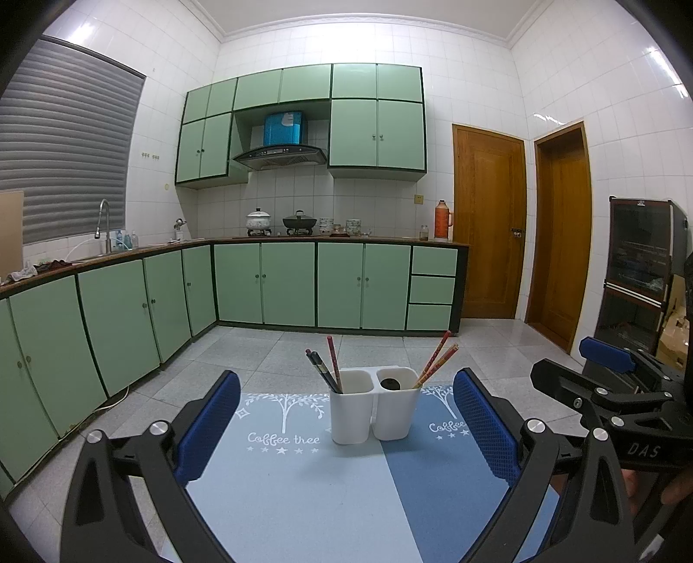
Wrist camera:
How far into the scene is the surface at column 353, row 192, counting from the camera in cm? ~238 cm
Can you estimate how far the white utensil holder @ column 374, row 405 is from the surface at column 425, row 99 in cm? ~281 cm
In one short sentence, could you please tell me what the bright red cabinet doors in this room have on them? The cabinet doors are actually green, and they have small knobs on them.
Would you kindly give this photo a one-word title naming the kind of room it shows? Kitchen
Could you estimate how far the white utensil holder @ column 374, row 405 is from the camera in cm? ~40 cm
Checking: how far is the blue mat @ column 302, row 497 from my camera right now in cm? ~30 cm
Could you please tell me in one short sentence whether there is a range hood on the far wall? Yes, there is a range hood on the far wall.
